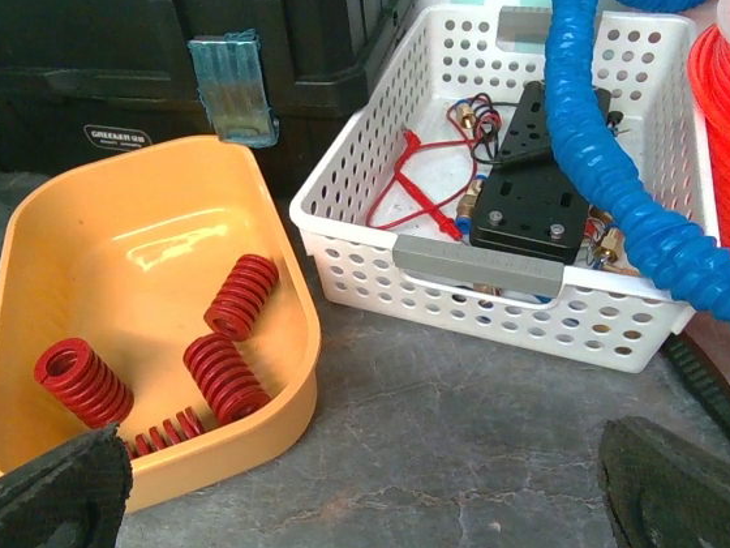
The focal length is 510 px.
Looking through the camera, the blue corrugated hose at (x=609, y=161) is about 9 in away.
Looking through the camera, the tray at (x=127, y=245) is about 15 in away.
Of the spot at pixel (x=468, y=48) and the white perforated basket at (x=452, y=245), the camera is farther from the spot at pixel (x=468, y=48).
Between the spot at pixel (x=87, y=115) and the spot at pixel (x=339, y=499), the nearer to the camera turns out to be the spot at pixel (x=339, y=499).
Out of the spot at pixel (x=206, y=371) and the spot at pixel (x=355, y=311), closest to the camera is the spot at pixel (x=206, y=371).
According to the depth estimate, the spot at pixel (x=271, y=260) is 13 in from the camera.
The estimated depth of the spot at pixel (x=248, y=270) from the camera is 13 in.
